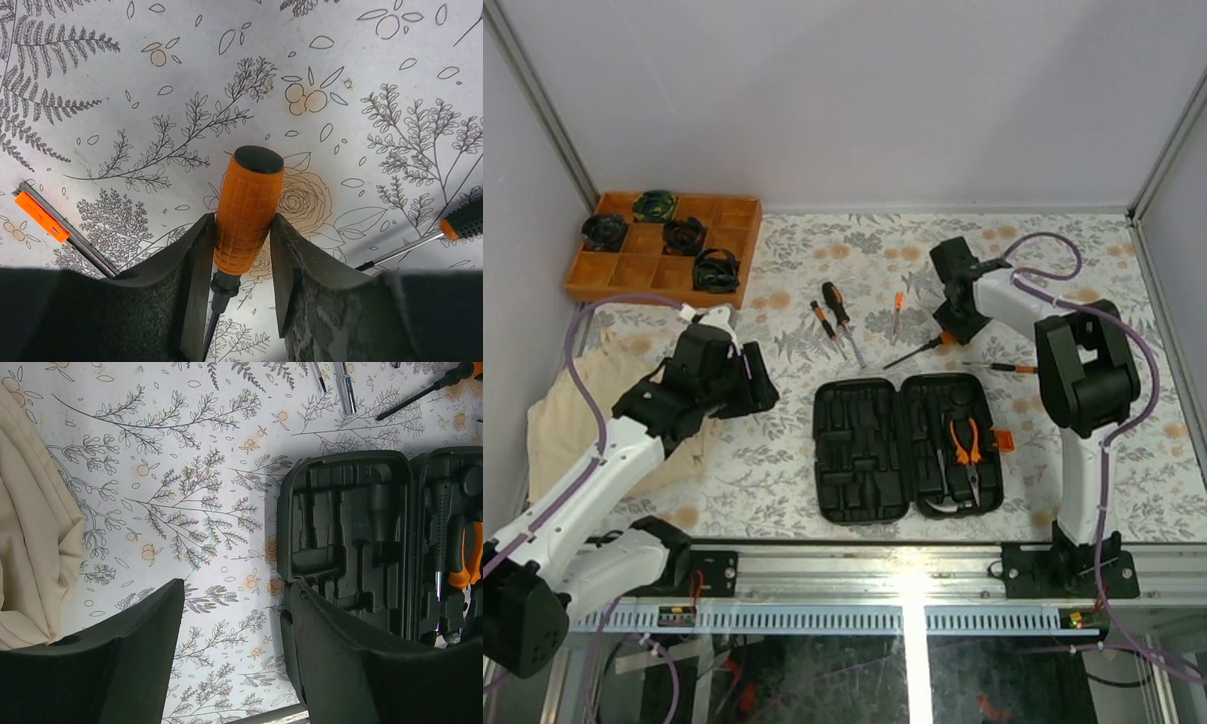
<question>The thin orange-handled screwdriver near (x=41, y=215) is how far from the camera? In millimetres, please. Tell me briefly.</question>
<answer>The thin orange-handled screwdriver near (x=41, y=215) appears at a camera distance of 177 mm.</answer>
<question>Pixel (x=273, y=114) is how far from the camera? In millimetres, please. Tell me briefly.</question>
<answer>Pixel (x=273, y=114) appears at a camera distance of 131 mm.</answer>
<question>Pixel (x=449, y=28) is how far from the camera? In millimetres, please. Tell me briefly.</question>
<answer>Pixel (x=449, y=28) appears at a camera distance of 106 mm.</answer>
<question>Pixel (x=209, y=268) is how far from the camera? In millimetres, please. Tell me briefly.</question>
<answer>Pixel (x=209, y=268) appears at a camera distance of 132 mm.</answer>
